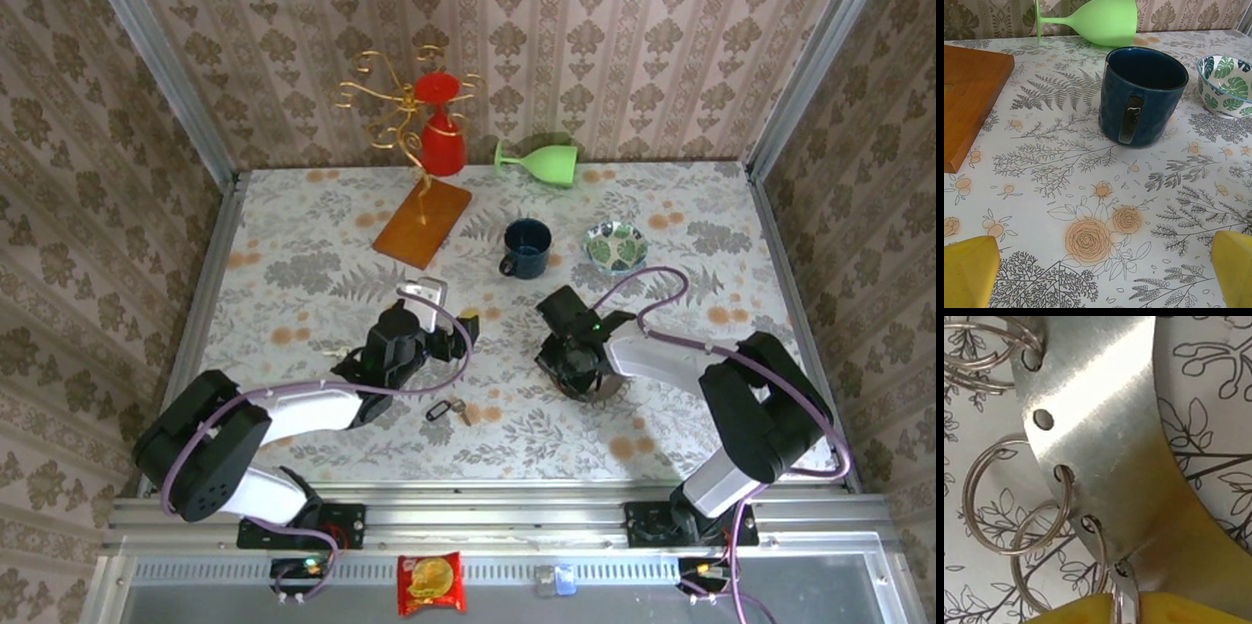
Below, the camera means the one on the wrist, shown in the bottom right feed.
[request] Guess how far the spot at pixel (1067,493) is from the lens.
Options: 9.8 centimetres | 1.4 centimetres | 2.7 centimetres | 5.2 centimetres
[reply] 9.8 centimetres
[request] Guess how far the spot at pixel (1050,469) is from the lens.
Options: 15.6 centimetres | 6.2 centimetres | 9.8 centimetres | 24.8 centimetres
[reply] 9.8 centimetres
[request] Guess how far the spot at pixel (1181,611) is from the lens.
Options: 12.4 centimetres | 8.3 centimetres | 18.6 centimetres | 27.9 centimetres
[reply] 8.3 centimetres
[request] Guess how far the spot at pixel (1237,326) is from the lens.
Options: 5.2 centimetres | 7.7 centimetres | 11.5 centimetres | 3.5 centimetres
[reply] 7.7 centimetres
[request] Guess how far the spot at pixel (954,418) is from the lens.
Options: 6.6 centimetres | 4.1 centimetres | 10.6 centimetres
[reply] 10.6 centimetres
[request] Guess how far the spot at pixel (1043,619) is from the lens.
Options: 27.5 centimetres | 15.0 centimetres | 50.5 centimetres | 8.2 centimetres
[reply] 8.2 centimetres
